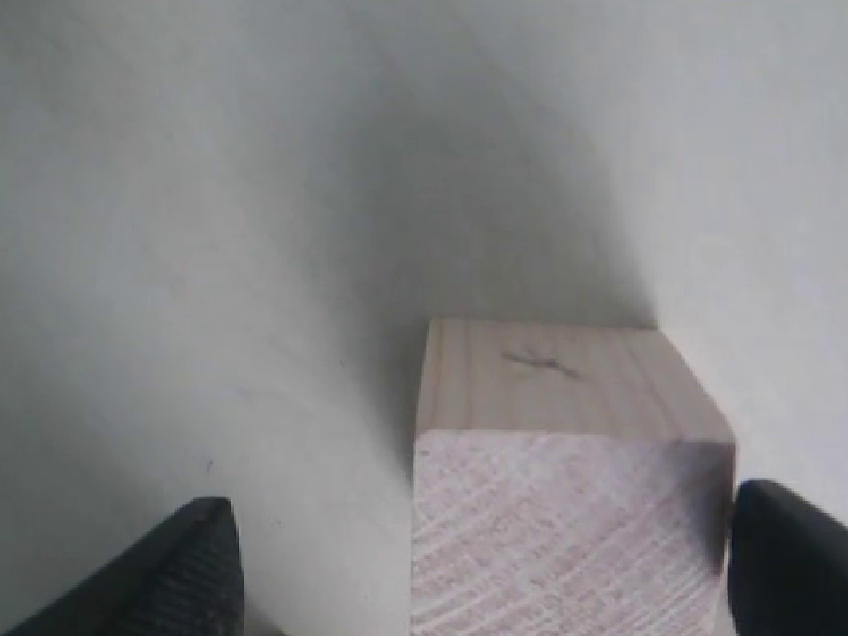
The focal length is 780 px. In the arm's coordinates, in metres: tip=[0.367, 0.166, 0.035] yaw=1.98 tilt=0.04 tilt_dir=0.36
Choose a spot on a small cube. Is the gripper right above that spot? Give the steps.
Small cube: at (569, 518)
Going straight down, the gripper lands at: (480, 542)
Error right in the picture ~ 0.014 m
Error up in the picture ~ 0.004 m
Picture right, in the arm's axes = (cos(yaw), sin(yaw)) = (cos(1.98), sin(1.98)) = (-0.398, 0.917)
Picture up, in the arm's axes = (-sin(yaw), cos(yaw)) = (-0.917, -0.398)
Move = error right * picture right + error up * picture up = 0.014 * (-0.398, 0.917) + 0.004 * (-0.917, -0.398) = (-0.009, 0.011) m
Target = tip + move = (0.367, 0.166) + (-0.009, 0.011) = (0.358, 0.177) m
Distance to move = sqrt((-0.009)**2 + 0.011**2) = 0.014 m
Lined up (within 0.02 m)? 0.014 < 0.02, so yes
